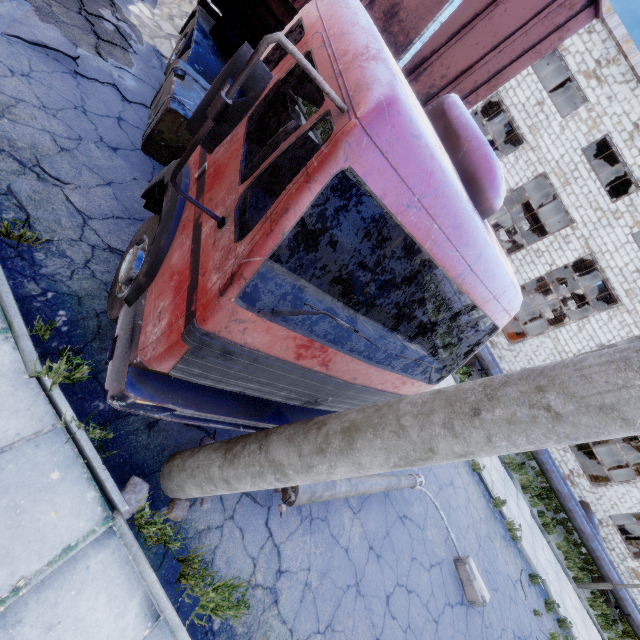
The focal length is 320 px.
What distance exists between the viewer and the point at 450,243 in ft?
6.98

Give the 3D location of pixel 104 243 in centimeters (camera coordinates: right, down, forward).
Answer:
(-279, -99, 414)

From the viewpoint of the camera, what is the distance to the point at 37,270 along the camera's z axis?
11.2 ft

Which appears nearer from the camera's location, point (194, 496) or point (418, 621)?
point (194, 496)

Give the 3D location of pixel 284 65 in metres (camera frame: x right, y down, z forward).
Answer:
(-0.24, -1.73, 2.17)

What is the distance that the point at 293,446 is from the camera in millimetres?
2484

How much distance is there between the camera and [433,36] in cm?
398

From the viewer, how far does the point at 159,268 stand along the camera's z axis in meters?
2.57

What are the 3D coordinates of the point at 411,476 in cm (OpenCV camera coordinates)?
(195, 333, 681)

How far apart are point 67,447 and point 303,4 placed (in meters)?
5.26

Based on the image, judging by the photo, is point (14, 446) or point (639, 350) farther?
point (14, 446)

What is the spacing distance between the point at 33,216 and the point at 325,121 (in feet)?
46.0

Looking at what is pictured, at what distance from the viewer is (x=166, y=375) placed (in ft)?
8.25

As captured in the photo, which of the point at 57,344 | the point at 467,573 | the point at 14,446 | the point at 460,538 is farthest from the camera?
the point at 460,538

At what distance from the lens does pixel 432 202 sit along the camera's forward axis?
1.86 metres

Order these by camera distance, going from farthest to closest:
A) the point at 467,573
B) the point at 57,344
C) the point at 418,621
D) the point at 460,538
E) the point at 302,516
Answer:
the point at 460,538, the point at 467,573, the point at 418,621, the point at 302,516, the point at 57,344

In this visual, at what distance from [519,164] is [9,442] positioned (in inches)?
790

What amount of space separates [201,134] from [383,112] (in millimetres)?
862

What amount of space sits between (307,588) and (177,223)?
15.3 ft

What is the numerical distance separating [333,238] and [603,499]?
2331 cm

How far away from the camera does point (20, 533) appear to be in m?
2.52

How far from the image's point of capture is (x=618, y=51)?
1341 cm

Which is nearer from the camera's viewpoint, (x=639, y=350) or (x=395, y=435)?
(x=639, y=350)
